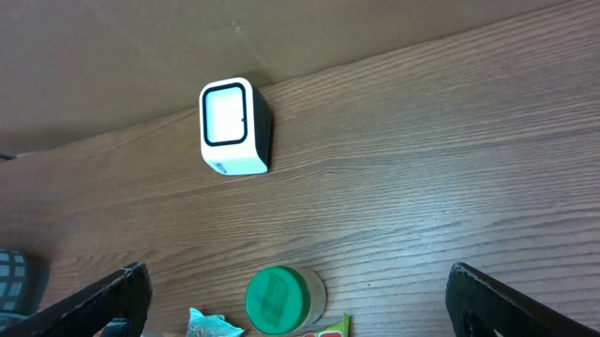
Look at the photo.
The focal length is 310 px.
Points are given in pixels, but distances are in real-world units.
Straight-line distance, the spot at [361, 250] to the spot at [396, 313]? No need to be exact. Approx. 8 cm.
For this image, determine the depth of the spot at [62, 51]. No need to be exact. Approx. 44 cm.
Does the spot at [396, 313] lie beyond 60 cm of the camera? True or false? False.
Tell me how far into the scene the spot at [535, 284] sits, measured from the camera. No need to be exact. Approx. 30 cm.
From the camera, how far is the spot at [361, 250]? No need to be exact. Approx. 37 cm.
